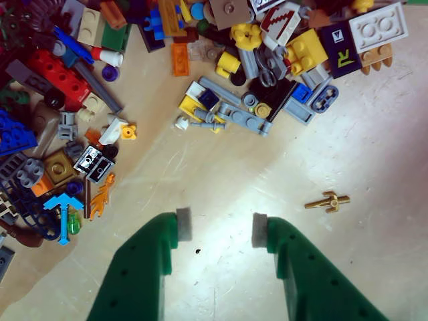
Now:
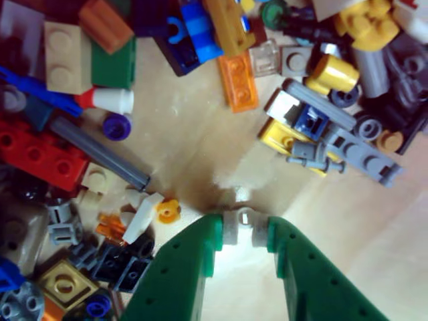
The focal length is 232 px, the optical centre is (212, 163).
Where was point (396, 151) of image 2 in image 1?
[266, 118]
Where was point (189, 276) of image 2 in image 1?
on the gripper
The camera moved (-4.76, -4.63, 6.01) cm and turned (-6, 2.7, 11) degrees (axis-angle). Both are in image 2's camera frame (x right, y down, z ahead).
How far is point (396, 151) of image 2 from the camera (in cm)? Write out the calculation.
Match in image 1: (266, 118)
Lens distortion: small
Without the rotation = (266, 118) rotated by (6, -2.7, -11) degrees = (244, 84)
Parallax in x = 244 − 396 = -152 px
Pixels from centre = 244 − 212 = 32 px
Depth = (focal length × move right − pixels from centre × move ahead) ÷ parallax = (232 × (-4.76) − 32 × 6.01) ÷ (-152) = (-1104.32 − 192.32) ÷ (-152) = -1296.64 ÷ (-152) = 8.5 cm
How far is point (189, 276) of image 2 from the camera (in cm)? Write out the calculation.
Match in image 1: it moves with the camera, so can't triangulate
Depth by eye ≈ 6.7 cm
